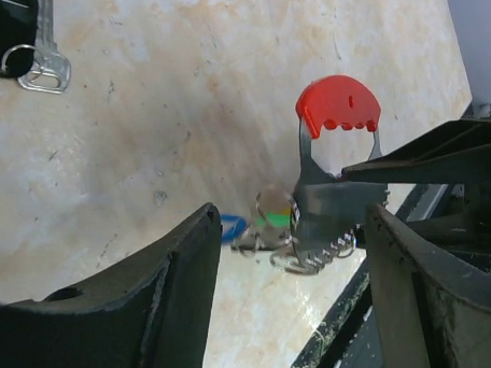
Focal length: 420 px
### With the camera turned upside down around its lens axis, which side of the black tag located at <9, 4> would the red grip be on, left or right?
left

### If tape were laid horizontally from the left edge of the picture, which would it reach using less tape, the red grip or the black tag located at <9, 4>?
the black tag

